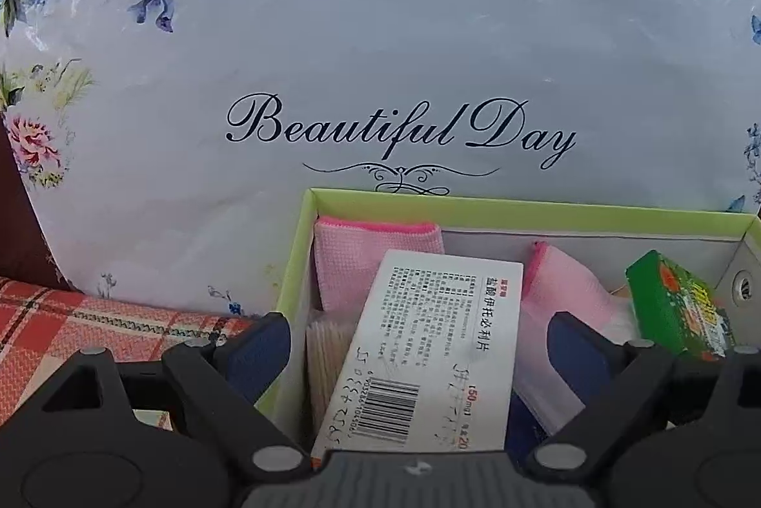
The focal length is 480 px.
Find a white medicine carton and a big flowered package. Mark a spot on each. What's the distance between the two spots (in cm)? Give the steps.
White medicine carton: pixel (430, 345), depth ≈ 18.7 cm
Big flowered package: pixel (392, 35), depth ≈ 20.5 cm
Difference in the image plane ≈ 13.3 cm
Depth difference = 20.5 − 18.7 = 1.8 cm
Total distance = √(difference in the image plane² + depth difference²) = √(13.3² + 1.8²) = 13.4 cm
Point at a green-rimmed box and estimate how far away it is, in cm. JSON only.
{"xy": [527, 216], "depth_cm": 25.2}
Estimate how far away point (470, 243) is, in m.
0.258
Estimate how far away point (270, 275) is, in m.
0.280
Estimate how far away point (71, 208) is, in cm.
24.4
